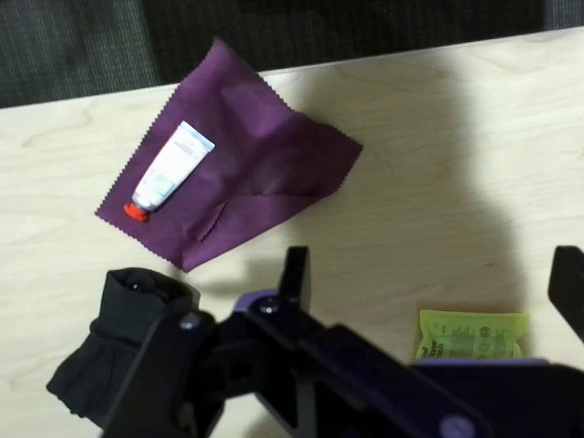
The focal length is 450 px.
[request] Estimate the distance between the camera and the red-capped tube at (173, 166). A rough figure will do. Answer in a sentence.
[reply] The camera sees the red-capped tube at (173, 166) at a depth of 352 millimetres.
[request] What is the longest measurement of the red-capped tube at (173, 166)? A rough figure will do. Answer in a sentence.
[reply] Lengthwise, the red-capped tube at (173, 166) comes in at around 88 millimetres.
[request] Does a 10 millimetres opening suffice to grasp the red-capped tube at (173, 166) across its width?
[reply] no
